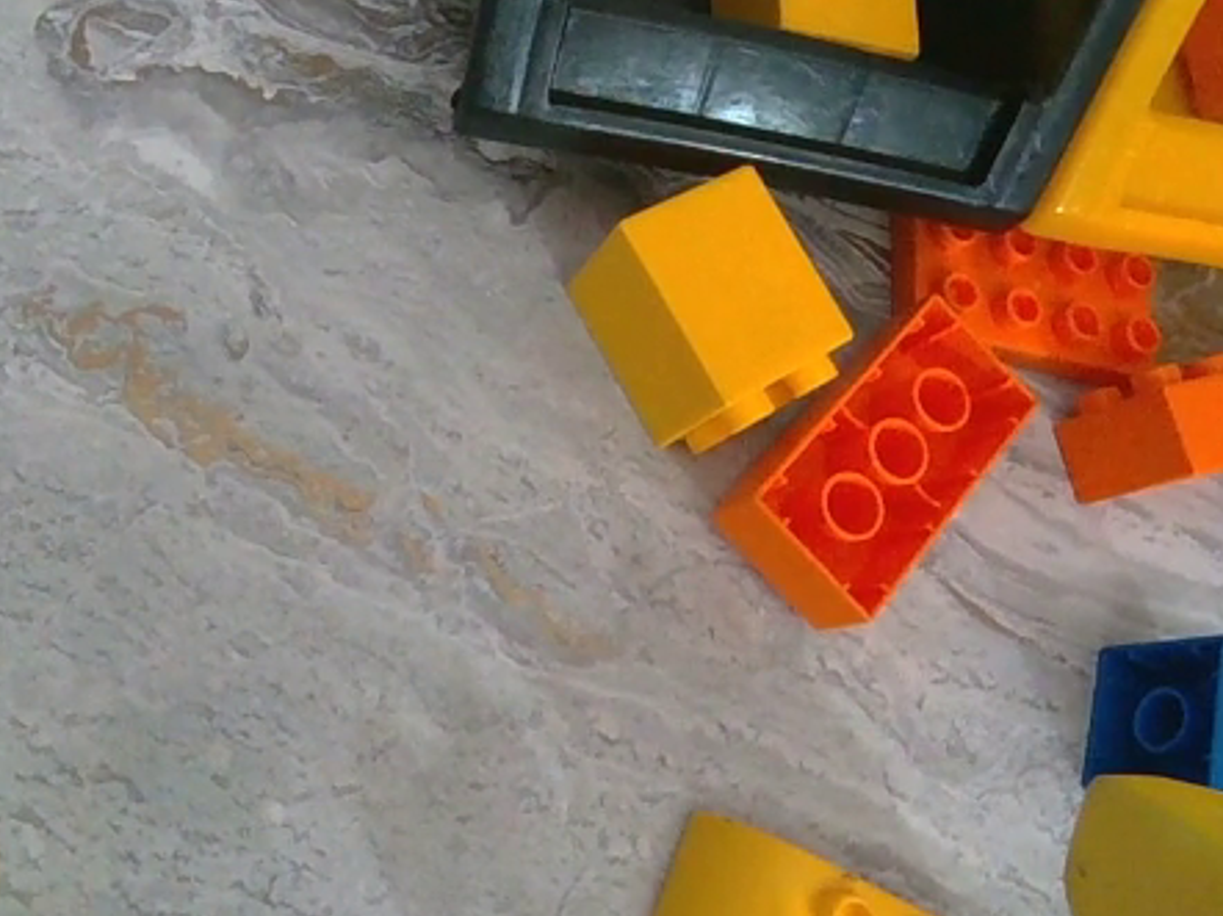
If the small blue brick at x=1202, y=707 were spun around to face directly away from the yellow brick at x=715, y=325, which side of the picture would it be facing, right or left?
right
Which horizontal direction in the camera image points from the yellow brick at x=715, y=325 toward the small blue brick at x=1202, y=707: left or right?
right
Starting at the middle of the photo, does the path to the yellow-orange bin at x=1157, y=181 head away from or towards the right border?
towards
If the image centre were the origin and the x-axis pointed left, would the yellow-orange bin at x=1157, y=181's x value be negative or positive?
negative
